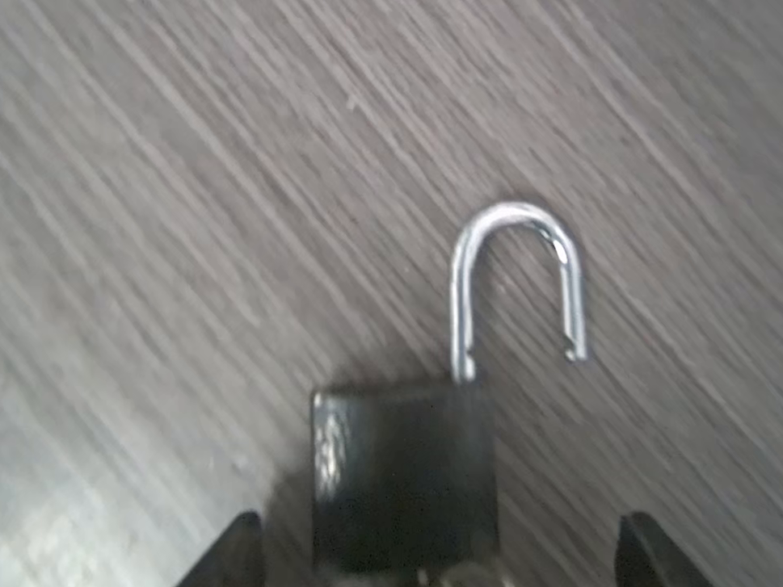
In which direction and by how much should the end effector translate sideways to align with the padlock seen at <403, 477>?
0.006 meters left.
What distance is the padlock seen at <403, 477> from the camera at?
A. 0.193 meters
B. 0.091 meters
B.
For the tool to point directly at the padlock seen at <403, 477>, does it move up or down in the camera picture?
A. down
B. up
B.
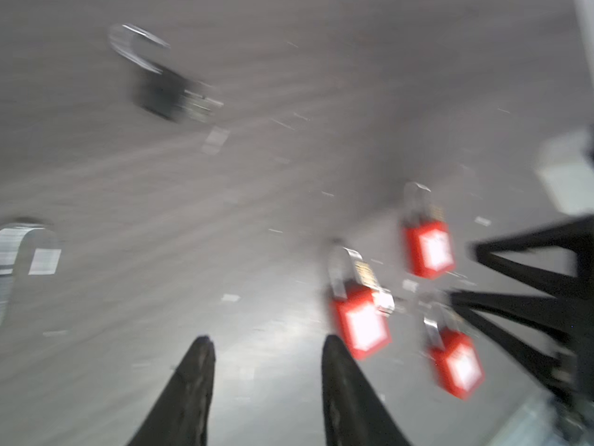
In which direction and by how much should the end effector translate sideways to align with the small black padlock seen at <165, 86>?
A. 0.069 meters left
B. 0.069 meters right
A.
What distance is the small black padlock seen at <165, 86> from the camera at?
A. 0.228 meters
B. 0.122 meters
A.
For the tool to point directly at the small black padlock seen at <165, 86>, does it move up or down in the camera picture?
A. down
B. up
B.
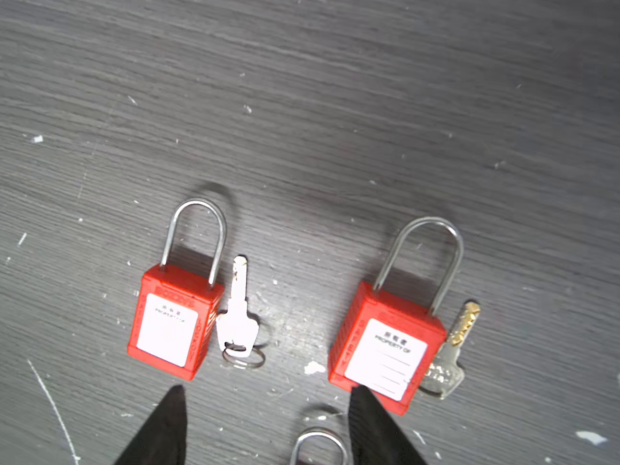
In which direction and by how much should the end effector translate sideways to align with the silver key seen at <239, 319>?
0.016 meters left.
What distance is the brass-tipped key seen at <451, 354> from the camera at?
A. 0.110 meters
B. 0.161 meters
B.
